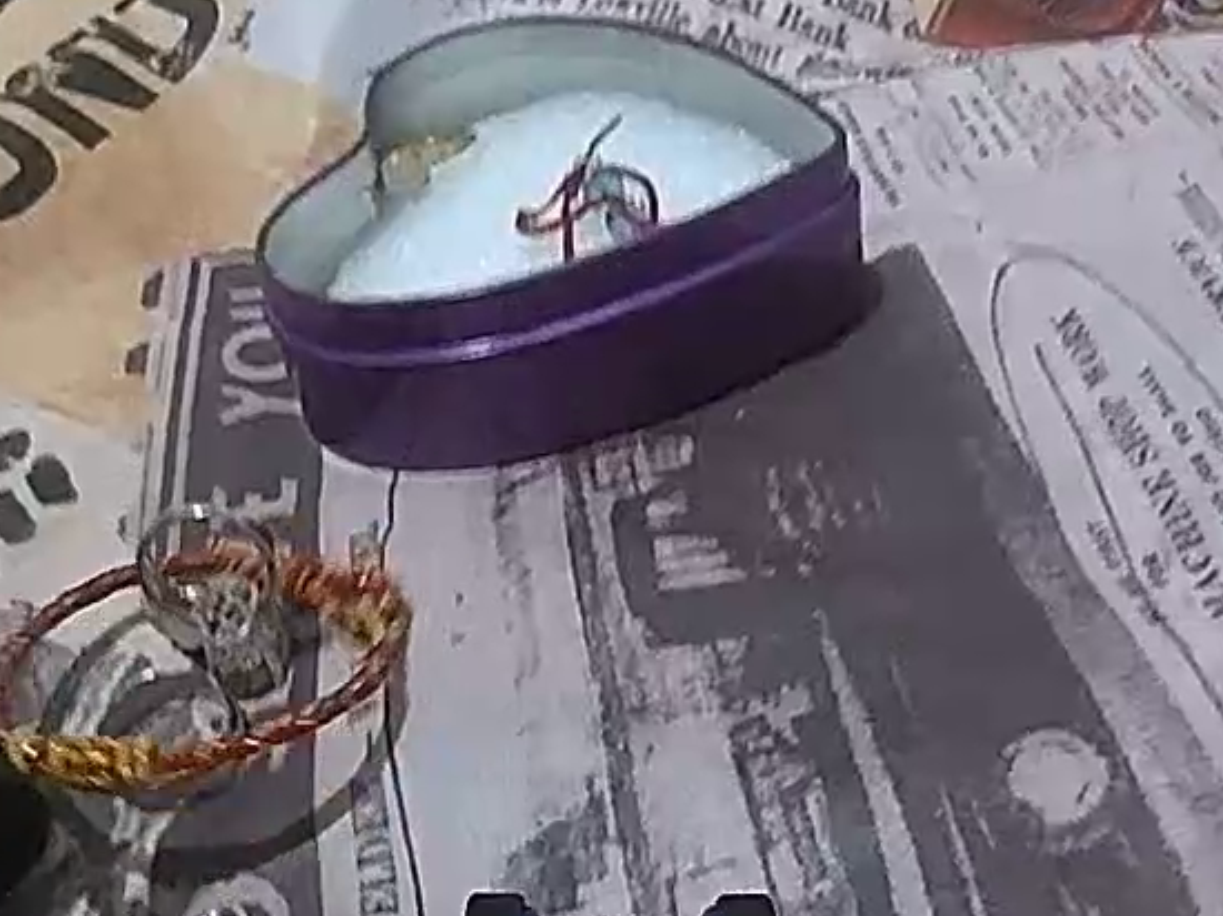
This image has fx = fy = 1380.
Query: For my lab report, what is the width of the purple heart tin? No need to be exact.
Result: About 10 cm
